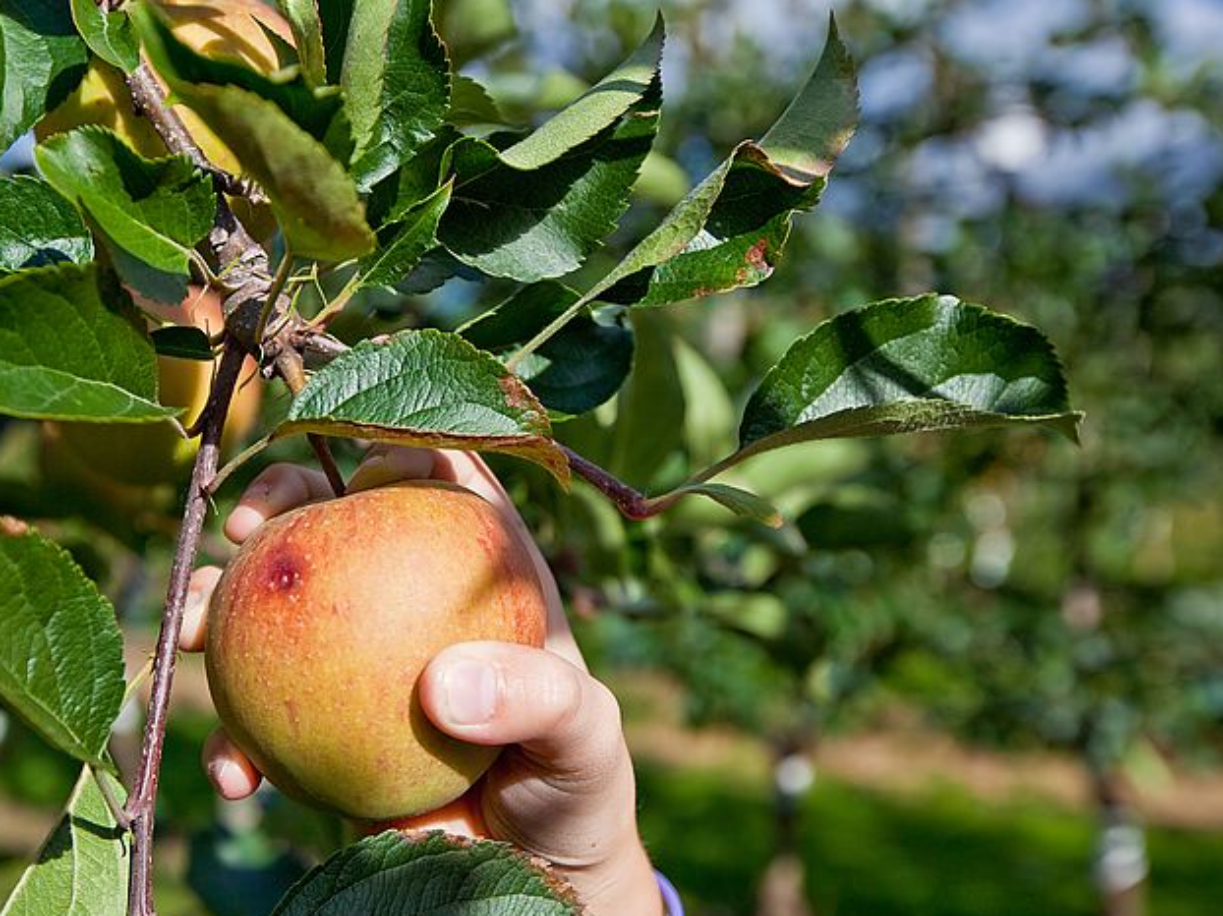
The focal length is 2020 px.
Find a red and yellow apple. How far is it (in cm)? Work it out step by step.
Location: (362, 643)
Edges: (276, 785), (461, 490)
Apparent size = sqrt((461 - 276)**2 + (785 - 490)**2) = 348 px
Real size ~ 7.6 cm
Depth = focal length * real size / apparent size = 2020 * 7.6 / 348 = 44.1 cm
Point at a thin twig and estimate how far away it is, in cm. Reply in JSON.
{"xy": [156, 738], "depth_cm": 41.0}
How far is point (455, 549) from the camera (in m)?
0.440
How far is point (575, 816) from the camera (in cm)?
49.8
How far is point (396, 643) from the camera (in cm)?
43.4
